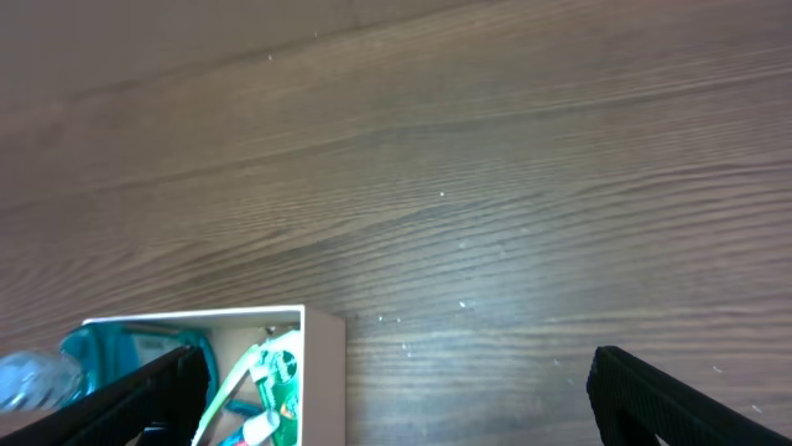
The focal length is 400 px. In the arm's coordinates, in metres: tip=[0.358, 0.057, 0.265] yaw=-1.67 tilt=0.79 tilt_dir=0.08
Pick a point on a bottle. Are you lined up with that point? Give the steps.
Bottle: pixel (42, 377)
Going straight down, the gripper lands at: (449, 367)
Offset right in the picture ~ -0.230 m
Offset up in the picture ~ -0.008 m
Picture right, in the arm's axes = (cos(yaw), sin(yaw)) = (cos(-1.67), sin(-1.67)) = (-0.099, -0.995)
Picture up, in the arm's axes = (-sin(yaw), cos(yaw)) = (0.995, -0.099)
Move = offset right * picture right + offset up * picture up = -0.230 * (-0.099, -0.995) + (-0.008) * (0.995, -0.099) = (0.015, 0.230) m
Target = tip + move = (0.358, 0.057) + (0.015, 0.230) = (0.373, 0.287) m
Length of the move = sqrt(0.015**2 + 0.230**2) = 0.230 m
Lined up (within 0.02 m)? 0.230 >= 0.02, so no
